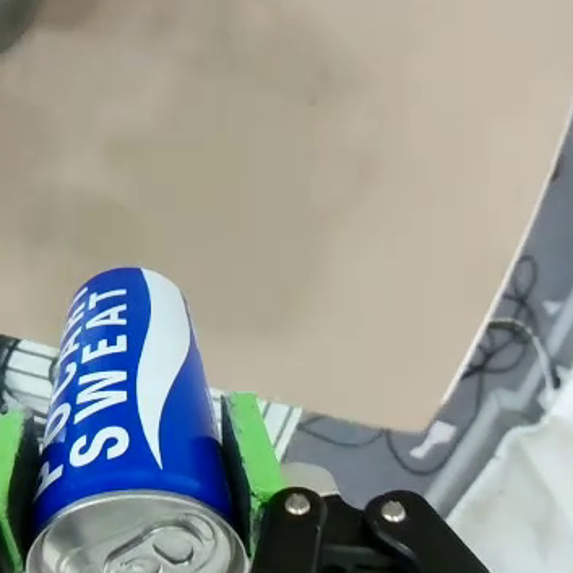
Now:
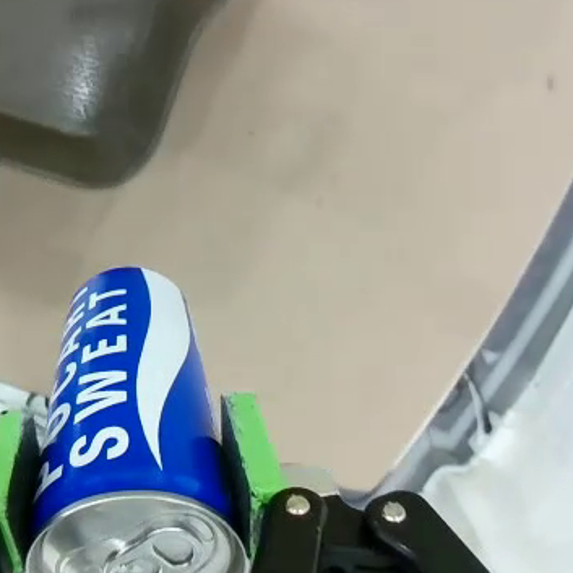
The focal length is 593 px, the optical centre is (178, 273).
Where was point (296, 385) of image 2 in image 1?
[320, 312]
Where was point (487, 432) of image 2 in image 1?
[556, 388]
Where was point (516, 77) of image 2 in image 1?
out of view
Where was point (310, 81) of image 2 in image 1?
out of view
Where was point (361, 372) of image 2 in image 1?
[391, 292]
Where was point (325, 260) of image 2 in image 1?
[331, 165]
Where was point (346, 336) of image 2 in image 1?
[368, 251]
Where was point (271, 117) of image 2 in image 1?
[247, 15]
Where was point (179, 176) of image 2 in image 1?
[159, 89]
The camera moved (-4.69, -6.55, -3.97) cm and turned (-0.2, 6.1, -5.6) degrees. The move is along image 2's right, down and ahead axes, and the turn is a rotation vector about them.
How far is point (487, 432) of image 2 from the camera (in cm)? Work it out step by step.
Match in image 1: (556, 388)
Lens distortion: too large to triangulate
Depth ≈ 166.5 cm
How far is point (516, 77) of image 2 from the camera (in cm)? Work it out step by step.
Match in image 1: out of view, so can't triangulate
Depth ≈ 44.2 cm
